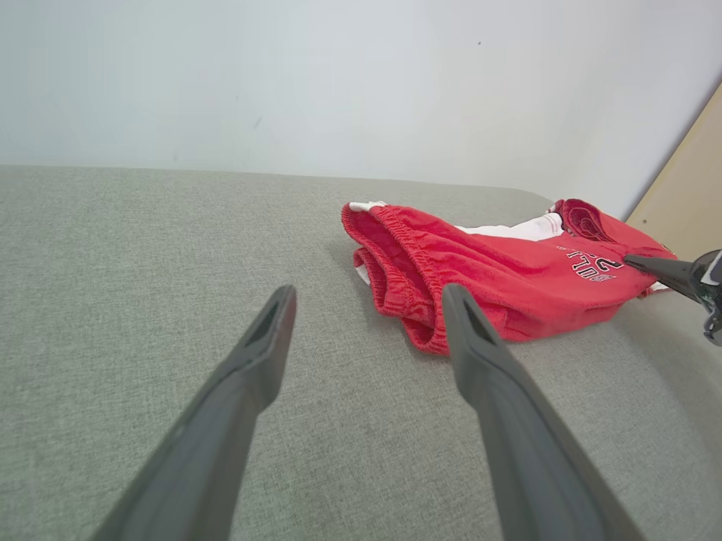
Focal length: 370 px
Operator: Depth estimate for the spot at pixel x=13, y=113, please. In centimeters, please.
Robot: 44 centimeters.
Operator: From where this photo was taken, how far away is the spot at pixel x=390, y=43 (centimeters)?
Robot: The spot at pixel x=390, y=43 sits about 59 centimeters away.
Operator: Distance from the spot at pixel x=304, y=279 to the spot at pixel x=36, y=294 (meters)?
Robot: I'd say 0.15 meters.
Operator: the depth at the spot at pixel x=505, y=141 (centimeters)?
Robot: 80 centimeters.
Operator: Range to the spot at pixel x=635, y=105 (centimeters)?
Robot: Maybe 90 centimeters.
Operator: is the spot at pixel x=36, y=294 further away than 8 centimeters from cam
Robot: yes
